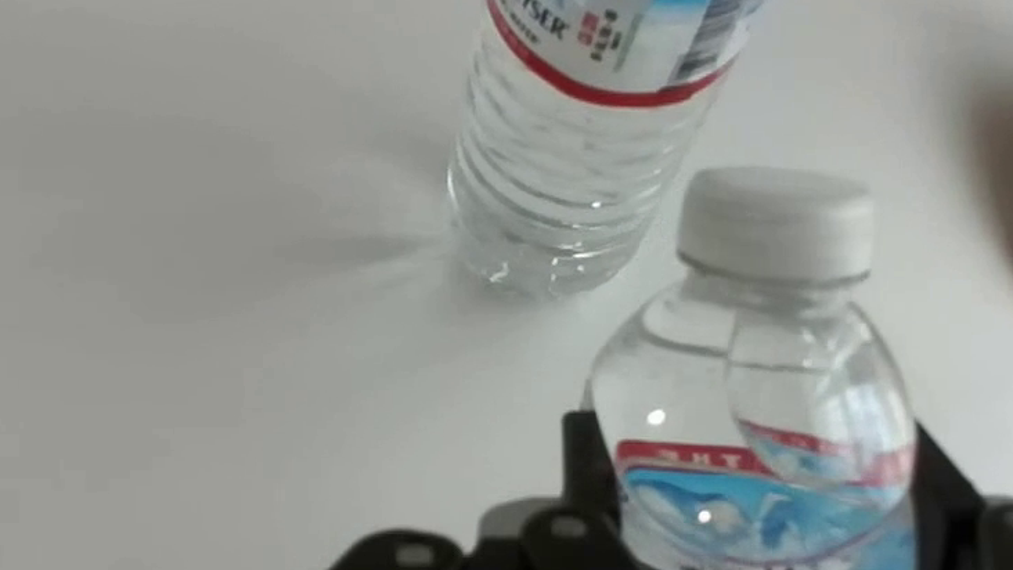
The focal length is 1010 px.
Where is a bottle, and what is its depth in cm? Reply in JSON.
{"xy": [745, 386], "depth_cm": 15.2}
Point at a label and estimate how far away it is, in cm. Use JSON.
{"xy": [627, 29], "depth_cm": 20.7}
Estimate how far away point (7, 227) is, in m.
0.294
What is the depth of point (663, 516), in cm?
14.4
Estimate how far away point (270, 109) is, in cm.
33.0
